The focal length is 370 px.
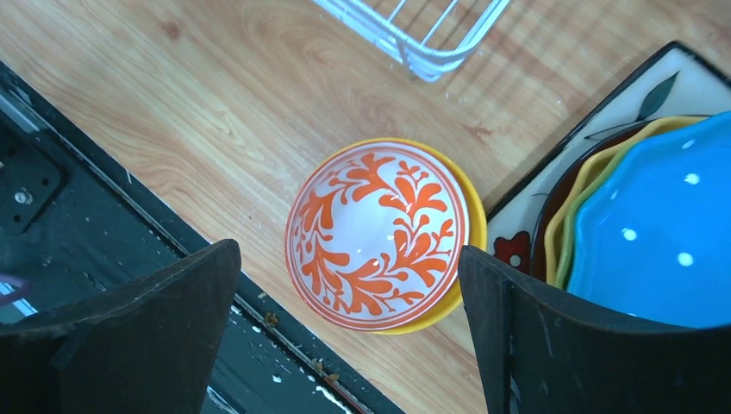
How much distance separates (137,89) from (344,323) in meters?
0.260

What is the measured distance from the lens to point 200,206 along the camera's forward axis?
30.2cm

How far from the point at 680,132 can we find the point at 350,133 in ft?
0.676

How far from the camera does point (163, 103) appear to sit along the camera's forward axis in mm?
306

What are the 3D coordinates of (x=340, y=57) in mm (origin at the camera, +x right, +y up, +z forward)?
(-16, 116, 291)

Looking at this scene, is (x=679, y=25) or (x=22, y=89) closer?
(x=679, y=25)

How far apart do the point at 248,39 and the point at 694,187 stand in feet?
1.050

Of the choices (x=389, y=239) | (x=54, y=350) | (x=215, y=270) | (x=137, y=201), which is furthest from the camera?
(x=137, y=201)

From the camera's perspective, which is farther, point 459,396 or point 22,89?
point 22,89

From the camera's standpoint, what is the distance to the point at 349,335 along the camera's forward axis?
0.290m

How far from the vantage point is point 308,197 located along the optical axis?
22.9cm

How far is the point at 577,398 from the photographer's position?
0.067m

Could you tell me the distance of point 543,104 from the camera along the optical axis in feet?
0.905

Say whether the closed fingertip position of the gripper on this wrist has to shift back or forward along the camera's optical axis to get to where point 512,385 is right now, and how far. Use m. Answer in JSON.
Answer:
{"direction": "back", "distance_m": 0.055}

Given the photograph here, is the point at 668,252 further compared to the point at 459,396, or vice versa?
the point at 459,396

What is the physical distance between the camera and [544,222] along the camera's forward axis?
0.787 ft

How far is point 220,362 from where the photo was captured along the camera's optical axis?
0.985ft

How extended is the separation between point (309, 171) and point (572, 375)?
9.71 inches

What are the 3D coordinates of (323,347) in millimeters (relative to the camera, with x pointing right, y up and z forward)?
(-31, -114, 295)

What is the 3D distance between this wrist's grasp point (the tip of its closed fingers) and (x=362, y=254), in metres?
0.115

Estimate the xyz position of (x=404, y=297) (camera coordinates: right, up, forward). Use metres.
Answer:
(0.028, -0.061, 0.244)

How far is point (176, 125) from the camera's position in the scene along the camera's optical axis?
0.305m

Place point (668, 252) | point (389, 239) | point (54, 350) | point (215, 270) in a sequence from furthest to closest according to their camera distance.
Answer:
1. point (389, 239)
2. point (668, 252)
3. point (215, 270)
4. point (54, 350)

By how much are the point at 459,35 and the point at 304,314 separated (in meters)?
0.248

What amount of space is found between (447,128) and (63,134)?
32.6cm

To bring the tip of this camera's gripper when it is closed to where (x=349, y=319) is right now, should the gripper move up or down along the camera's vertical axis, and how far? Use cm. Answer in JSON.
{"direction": "down", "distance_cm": 5.1}

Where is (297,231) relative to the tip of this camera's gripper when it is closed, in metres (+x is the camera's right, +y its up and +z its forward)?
(-0.033, 0.002, 0.077)
